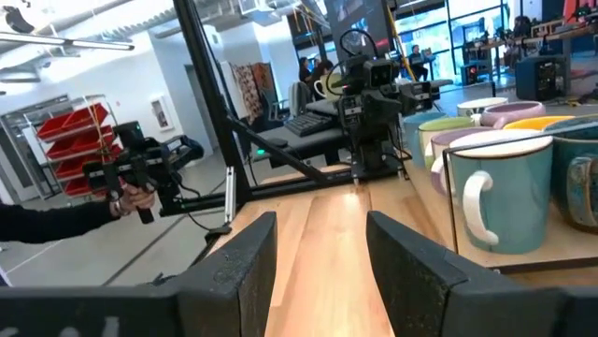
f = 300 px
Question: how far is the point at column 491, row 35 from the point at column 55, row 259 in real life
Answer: 7186 mm

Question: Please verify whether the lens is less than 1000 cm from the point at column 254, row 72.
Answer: yes

